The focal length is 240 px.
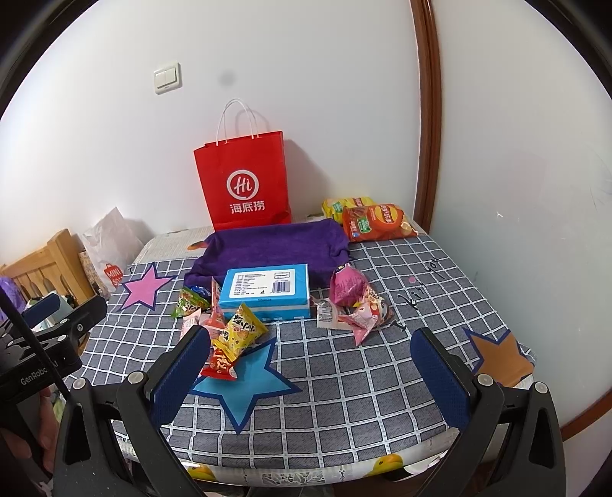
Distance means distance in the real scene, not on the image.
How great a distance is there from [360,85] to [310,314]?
0.643 metres

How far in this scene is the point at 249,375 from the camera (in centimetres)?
31.1

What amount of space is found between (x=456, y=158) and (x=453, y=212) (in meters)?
0.173

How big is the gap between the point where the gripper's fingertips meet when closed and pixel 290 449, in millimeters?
218

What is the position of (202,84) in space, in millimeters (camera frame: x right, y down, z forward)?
(-307, -497, 476)

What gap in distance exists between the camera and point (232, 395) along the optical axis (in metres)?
0.282

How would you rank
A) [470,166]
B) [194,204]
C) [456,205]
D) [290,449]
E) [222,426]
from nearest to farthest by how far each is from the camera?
[290,449], [222,426], [470,166], [456,205], [194,204]

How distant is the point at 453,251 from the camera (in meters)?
0.672

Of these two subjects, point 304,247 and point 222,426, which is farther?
point 304,247

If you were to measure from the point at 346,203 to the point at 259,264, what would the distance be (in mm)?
309

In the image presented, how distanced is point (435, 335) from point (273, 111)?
2.198 ft

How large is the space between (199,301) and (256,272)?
12.8 centimetres

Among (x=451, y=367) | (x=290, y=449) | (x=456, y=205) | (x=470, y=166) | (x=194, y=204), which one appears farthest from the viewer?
(x=194, y=204)

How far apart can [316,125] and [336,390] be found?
65.6cm

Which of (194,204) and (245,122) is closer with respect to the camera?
(245,122)

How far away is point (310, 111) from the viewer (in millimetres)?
580

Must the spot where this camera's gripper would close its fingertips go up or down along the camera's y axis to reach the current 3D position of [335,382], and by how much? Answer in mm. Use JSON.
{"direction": "down", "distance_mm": 137}

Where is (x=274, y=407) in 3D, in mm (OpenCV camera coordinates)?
(-50, 200, 272)

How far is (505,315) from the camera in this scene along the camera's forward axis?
447 millimetres

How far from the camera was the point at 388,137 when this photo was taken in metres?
0.649

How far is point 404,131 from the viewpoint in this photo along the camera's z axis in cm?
64.0

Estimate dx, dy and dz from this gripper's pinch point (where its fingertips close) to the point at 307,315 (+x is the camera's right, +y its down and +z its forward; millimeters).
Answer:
(-7, 59, 269)

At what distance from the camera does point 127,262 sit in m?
0.610

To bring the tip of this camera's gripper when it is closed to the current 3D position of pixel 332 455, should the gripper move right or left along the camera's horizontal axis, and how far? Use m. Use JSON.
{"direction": "right", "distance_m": 0.026}

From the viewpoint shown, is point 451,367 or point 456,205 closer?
point 451,367

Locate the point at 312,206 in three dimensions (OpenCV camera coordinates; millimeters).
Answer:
(4, -174, 753)

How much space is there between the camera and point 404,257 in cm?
53.1
